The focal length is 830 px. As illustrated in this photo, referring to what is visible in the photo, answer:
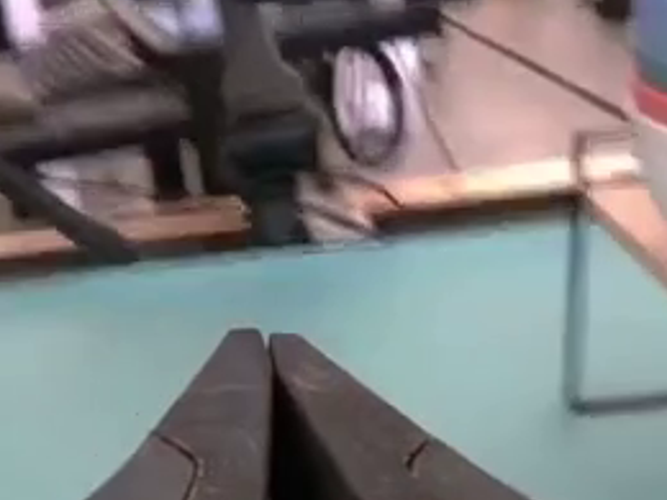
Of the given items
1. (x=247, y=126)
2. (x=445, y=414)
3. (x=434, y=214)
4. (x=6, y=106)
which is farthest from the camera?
(x=6, y=106)

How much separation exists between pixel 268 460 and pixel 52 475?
48.6cm

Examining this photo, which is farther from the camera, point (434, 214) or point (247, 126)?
point (434, 214)

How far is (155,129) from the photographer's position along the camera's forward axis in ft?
3.81

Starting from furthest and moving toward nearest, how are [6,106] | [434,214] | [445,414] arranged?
[6,106], [434,214], [445,414]

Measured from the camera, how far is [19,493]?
0.50 meters

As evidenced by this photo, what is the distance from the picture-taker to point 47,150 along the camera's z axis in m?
1.09

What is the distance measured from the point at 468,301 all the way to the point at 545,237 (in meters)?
0.14

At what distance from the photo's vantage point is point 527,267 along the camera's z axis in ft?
2.49

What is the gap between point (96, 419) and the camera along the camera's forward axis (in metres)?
0.57

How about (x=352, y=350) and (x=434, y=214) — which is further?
(x=434, y=214)

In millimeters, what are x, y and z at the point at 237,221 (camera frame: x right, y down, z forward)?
(-100, -29, 833)

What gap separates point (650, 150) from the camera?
1.234 ft

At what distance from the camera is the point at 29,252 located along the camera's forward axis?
0.83 meters

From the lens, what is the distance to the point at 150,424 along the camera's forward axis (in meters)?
0.56

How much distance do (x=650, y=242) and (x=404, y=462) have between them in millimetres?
397

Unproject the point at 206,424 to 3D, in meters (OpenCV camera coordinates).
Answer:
(-0.012, 0.016, 0.076)

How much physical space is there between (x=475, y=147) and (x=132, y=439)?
2.79 metres

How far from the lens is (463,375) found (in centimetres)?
61.0

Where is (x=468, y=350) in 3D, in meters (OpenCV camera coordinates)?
(0.095, 0.074, 0.642)

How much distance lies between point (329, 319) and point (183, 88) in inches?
22.84

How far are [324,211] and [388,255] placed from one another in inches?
2.83

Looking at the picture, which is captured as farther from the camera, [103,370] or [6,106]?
[6,106]
